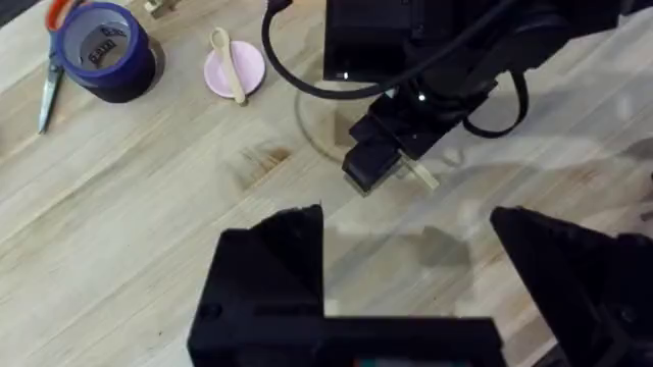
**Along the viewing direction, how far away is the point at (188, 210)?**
45.9 centimetres

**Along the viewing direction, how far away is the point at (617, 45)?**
47.1 centimetres

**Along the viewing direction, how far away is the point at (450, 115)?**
30.7 centimetres

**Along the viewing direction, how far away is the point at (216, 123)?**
47.9 centimetres

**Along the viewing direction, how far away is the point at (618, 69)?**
46.5 centimetres

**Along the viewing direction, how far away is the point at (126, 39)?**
49.4 centimetres

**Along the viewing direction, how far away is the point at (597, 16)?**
20.9 centimetres

